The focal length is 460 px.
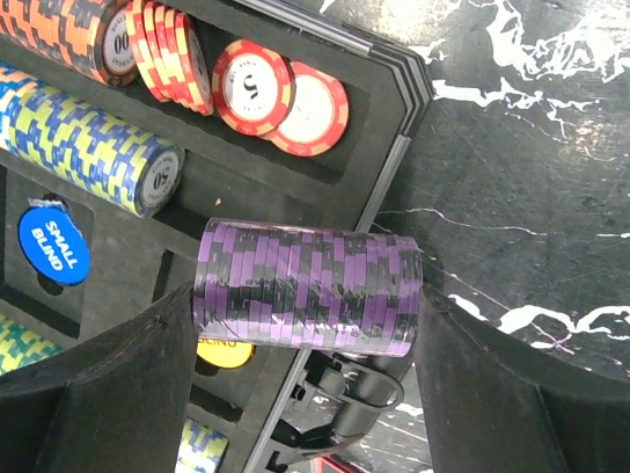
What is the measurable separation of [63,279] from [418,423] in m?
0.237

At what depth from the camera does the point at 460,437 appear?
10.4 cm

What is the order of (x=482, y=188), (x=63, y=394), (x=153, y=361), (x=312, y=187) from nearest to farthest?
(x=63, y=394) < (x=153, y=361) < (x=312, y=187) < (x=482, y=188)

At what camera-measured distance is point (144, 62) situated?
17.0 centimetres

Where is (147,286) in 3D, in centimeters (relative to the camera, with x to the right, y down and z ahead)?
(-8.6, 2.6, 23.3)

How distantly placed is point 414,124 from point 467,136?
0.058m

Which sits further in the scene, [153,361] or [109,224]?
[109,224]

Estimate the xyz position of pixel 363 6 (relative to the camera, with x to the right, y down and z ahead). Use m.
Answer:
(0.022, -0.104, 0.204)

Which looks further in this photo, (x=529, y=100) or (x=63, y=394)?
(x=529, y=100)

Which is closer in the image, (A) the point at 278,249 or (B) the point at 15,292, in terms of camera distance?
(A) the point at 278,249

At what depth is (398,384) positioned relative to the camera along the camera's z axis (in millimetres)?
249

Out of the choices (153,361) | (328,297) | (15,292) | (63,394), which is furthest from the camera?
(15,292)

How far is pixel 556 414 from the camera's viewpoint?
64mm

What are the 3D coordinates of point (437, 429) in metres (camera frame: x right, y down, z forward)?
(0.033, 0.053, 0.123)

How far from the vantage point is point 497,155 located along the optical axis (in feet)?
0.703

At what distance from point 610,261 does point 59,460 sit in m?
0.238

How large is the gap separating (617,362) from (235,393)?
0.209m

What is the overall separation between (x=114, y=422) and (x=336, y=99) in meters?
0.147

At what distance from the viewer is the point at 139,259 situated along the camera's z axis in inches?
8.94

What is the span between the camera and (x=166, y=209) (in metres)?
0.225

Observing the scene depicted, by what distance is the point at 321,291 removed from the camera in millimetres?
136

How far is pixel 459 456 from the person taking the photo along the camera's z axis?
10.5cm

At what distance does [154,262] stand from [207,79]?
0.303ft
